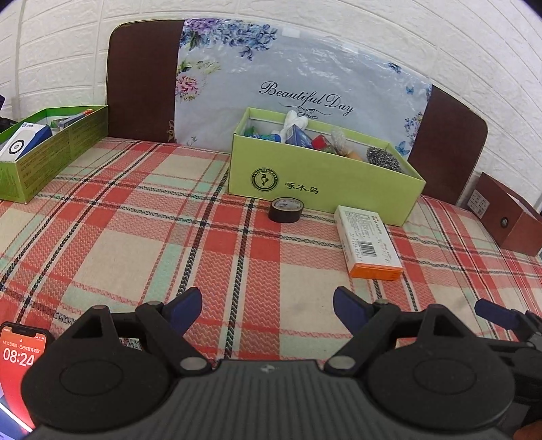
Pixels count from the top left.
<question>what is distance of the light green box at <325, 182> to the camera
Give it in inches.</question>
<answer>Around 12.6in</answer>
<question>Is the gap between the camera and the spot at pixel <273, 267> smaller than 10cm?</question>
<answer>No</answer>
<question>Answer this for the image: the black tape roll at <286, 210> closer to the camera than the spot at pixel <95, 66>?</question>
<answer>Yes</answer>
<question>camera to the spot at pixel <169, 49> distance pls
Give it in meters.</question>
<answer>Around 0.343m</answer>
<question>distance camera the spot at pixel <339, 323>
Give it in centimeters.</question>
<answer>Around 21.8cm</answer>
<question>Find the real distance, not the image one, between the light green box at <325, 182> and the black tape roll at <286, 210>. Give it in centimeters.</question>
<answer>Around 6.6cm</answer>
